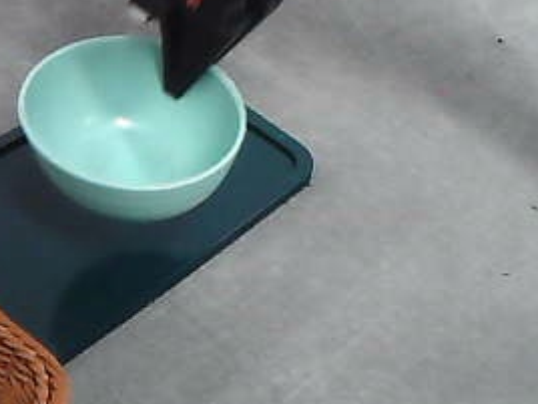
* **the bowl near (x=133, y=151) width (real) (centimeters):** 12.7
